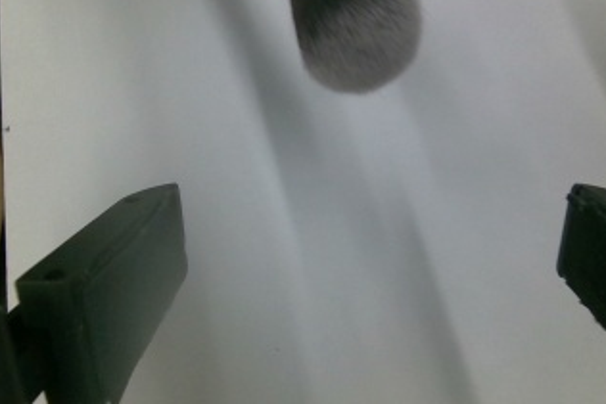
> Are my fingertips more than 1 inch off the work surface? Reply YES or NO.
YES
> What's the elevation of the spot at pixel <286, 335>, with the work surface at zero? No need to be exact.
0 inches
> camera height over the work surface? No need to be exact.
7 inches
